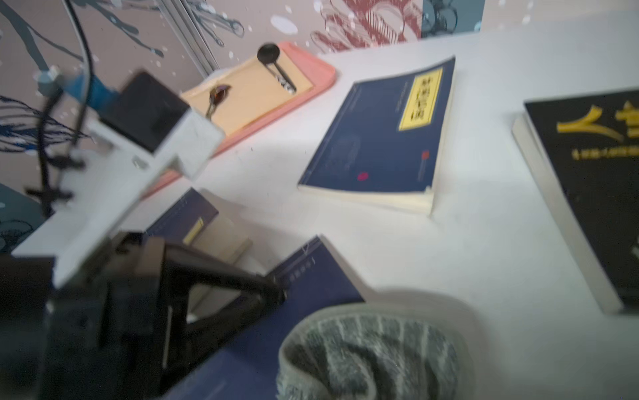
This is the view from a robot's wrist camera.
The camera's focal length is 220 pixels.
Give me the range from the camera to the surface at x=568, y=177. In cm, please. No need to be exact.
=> About 12 cm from the camera.
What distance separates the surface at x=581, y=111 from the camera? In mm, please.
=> It's about 148 mm away.
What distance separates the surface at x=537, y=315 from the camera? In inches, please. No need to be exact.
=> About 4 in from the camera.
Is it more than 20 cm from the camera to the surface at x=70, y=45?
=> Yes.
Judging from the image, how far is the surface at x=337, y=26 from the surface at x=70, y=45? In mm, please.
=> Roughly 532 mm in a straight line.
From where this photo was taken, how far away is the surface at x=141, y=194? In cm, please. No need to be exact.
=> Estimated at 9 cm.
